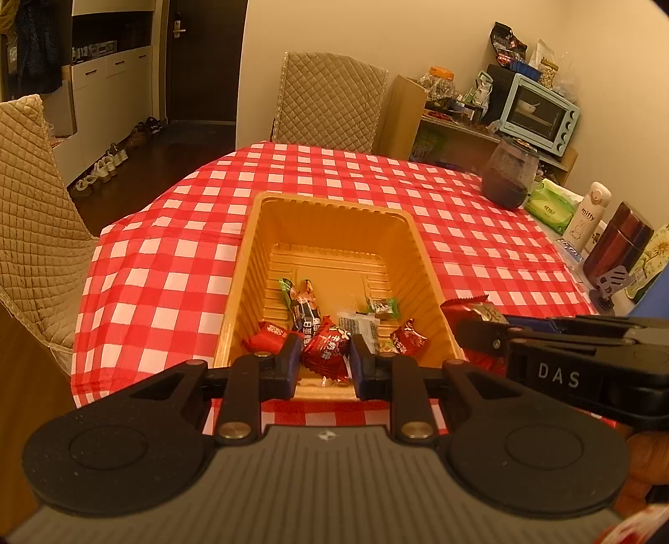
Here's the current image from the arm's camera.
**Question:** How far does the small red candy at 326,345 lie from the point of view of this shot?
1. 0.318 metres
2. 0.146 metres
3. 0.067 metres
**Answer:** 2

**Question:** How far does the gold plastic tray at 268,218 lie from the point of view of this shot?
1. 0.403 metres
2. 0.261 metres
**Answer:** 1

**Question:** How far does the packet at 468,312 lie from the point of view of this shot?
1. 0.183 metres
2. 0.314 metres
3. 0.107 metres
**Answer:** 1

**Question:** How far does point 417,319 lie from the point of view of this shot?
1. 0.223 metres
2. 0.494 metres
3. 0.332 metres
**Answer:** 3

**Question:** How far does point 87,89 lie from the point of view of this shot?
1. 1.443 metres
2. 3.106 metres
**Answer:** 1

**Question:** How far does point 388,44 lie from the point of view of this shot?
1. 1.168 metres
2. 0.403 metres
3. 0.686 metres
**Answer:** 1

